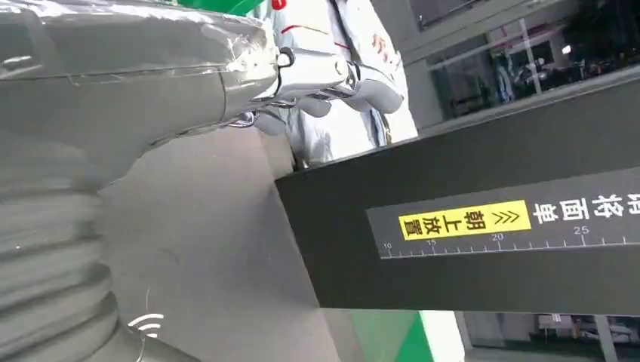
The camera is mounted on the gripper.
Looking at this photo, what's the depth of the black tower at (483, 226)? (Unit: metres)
0.230 metres, roughly.
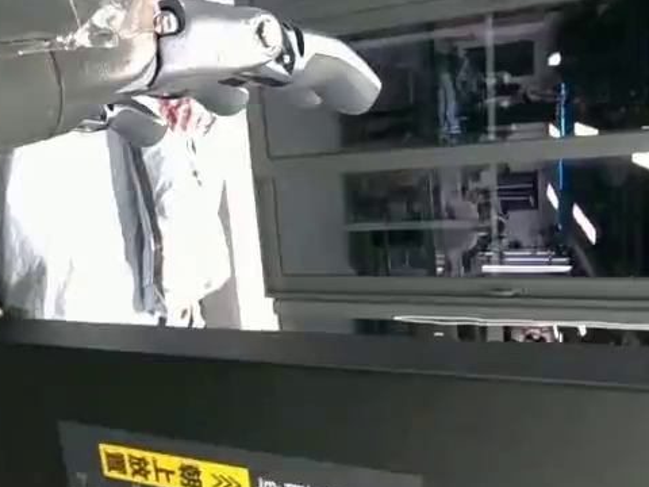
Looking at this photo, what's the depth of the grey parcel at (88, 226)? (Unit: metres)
0.421 metres, roughly.
